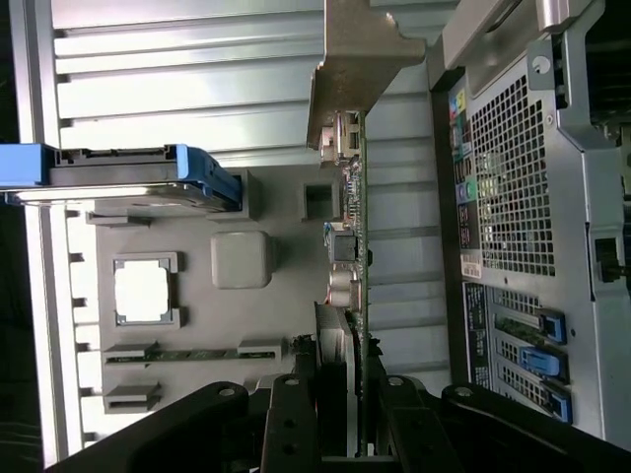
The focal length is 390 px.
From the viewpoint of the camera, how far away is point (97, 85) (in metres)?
0.344

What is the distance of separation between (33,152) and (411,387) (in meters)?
0.194

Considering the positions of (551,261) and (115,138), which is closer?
(551,261)

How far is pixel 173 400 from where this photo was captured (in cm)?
33.3

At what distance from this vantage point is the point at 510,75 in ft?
0.744

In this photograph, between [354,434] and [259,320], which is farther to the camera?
[259,320]

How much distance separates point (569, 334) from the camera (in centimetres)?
19.1

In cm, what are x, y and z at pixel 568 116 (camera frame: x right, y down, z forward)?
(12.4, -6.1, 18.8)

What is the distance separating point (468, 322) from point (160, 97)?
332 mm

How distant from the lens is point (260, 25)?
34.0 cm

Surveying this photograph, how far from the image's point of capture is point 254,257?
0.195 meters

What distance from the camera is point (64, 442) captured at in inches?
13.46

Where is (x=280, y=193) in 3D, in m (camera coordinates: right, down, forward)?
(-0.029, -0.041, 0.335)

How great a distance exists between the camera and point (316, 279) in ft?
1.104

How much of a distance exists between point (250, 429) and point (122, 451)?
0.032 m

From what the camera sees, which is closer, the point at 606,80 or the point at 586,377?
the point at 586,377

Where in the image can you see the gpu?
(358, 247)

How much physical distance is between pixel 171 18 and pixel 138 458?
37.1cm
